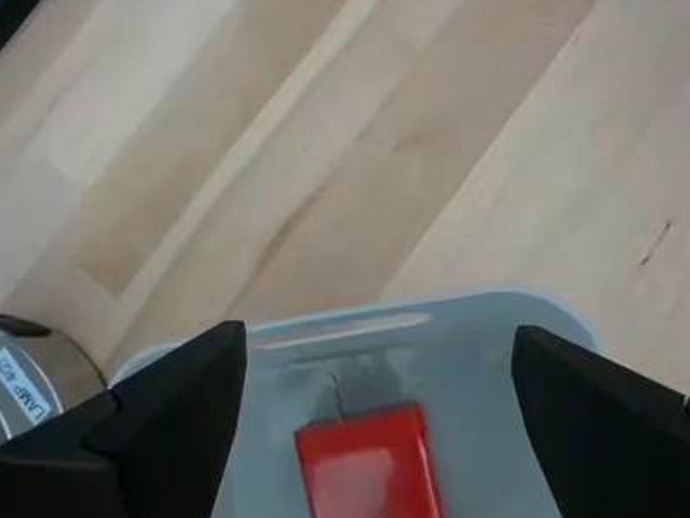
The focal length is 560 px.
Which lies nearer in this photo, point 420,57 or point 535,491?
point 535,491

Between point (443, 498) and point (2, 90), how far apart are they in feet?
0.940

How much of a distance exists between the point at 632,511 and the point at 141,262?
221mm

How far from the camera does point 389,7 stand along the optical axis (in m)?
0.251

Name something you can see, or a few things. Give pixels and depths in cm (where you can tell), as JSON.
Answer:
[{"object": "red block", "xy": [362, 477], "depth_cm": 18.7}, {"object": "small clear tray", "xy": [492, 322]}]

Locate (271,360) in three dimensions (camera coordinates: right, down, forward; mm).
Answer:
(-31, 42, 231)

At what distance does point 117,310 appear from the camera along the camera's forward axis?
0.247 metres

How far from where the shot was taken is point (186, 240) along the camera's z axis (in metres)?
0.248

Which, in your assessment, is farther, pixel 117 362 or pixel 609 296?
pixel 117 362

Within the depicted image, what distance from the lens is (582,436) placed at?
0.083 m

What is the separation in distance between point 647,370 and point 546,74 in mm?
124

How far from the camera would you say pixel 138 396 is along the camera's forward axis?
0.236 ft

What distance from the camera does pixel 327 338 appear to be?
0.751 feet

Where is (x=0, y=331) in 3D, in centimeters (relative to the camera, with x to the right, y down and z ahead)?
(-14.0, 2.9, 22.1)

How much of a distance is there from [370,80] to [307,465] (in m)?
0.162

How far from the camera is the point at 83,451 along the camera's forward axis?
0.190 ft

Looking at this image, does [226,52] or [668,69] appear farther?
[226,52]

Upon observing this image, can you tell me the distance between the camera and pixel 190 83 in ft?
0.858
